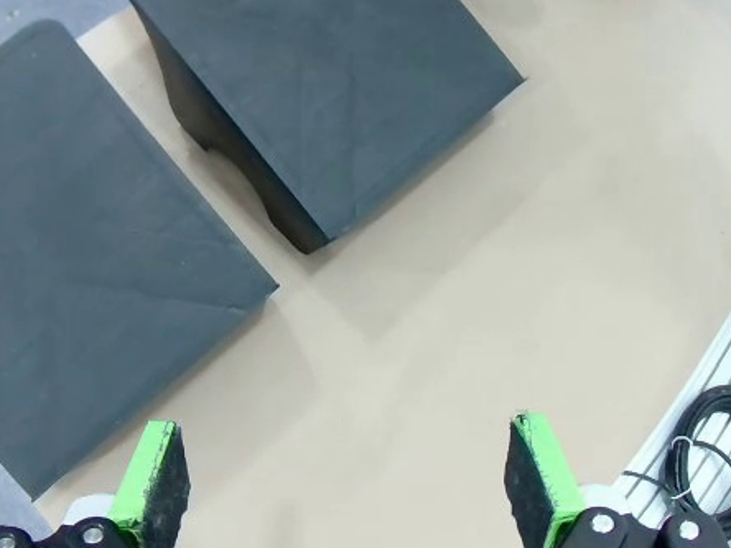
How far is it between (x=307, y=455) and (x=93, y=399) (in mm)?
155

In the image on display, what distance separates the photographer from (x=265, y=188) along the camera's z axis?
0.416 m

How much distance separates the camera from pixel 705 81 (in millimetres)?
573

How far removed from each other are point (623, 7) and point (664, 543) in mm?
651

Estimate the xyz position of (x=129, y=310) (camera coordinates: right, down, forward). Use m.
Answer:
(-0.145, 0.023, 0.346)

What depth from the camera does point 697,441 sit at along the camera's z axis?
598 mm

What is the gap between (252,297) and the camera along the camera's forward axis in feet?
1.220

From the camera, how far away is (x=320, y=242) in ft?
1.336

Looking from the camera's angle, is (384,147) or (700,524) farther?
(384,147)

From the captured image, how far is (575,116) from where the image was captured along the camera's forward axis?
1.723 feet

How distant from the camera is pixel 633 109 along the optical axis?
54.0 cm

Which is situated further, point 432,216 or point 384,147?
point 432,216

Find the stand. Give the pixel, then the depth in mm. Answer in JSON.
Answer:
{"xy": [33, 287], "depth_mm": 327}

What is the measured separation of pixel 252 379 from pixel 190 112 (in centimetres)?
20.6

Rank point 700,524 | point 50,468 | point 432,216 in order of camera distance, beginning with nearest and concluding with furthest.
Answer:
point 700,524, point 50,468, point 432,216

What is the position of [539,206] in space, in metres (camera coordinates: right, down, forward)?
(0.148, -0.057, 0.491)

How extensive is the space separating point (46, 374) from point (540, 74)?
1.606ft

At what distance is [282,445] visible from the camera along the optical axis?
0.408m
